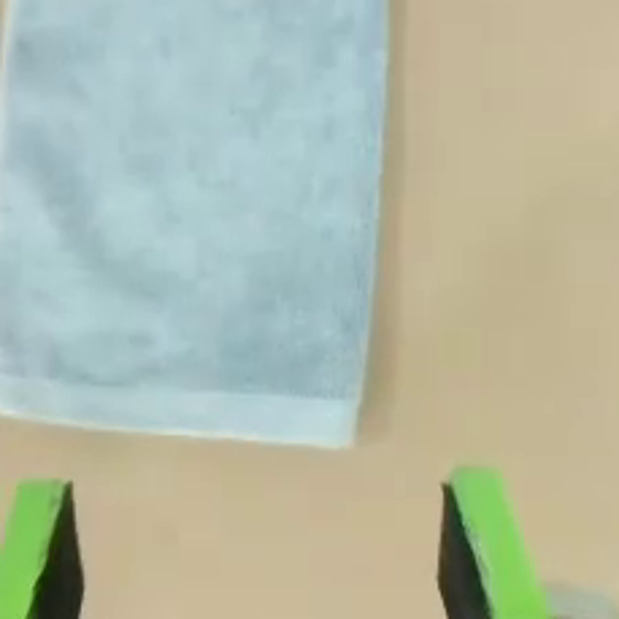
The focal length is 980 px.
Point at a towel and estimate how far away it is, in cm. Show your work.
Location: (177, 247)
Edges: (6, 23), (386, 61)
Apparent size = √((386 - 6)² + (61 - 23)²) = 382 px
Actual size ≈ 17.4 cm
Distance = focal length · actual size / apparent size = 980 · 17.4 / 382 = 44.6 cm
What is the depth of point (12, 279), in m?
0.430
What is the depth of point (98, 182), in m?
0.427
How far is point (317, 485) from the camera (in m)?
0.410
